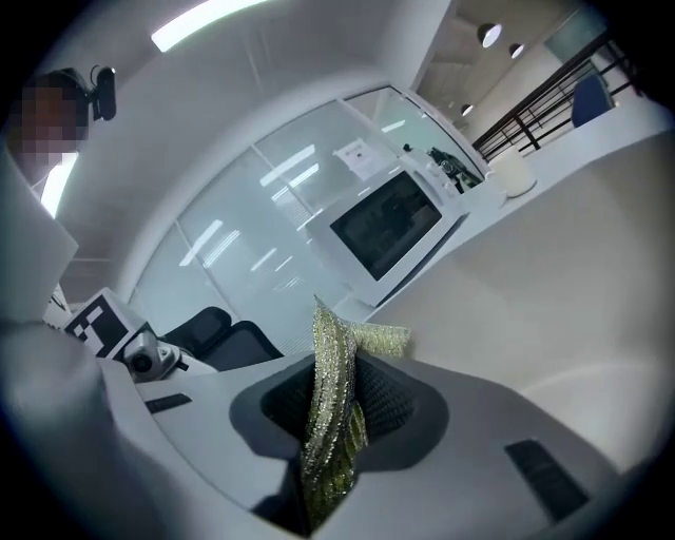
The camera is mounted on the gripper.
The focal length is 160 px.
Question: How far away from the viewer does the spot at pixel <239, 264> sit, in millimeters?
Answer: I'd say 1219 mm.

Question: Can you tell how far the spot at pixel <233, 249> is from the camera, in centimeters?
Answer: The depth is 121.7 cm.

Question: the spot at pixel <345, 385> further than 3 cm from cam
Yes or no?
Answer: Yes

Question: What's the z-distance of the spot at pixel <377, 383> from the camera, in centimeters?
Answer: 7.0 cm.

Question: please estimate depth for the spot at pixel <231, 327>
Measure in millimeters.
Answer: About 614 mm.

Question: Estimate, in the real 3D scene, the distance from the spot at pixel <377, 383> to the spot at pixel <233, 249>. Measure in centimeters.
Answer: I'd say 150.9 cm.

